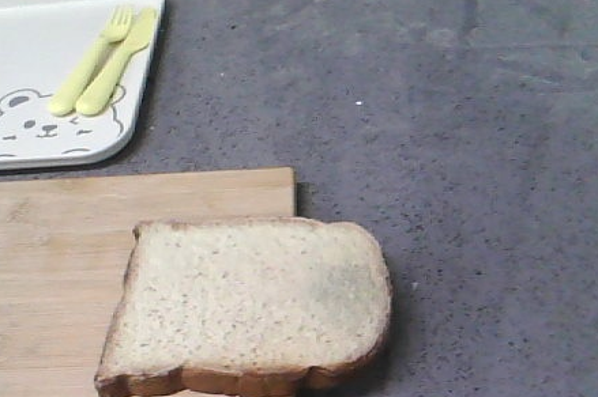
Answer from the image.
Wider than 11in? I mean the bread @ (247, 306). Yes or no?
no
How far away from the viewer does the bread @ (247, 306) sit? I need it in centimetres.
32.6cm
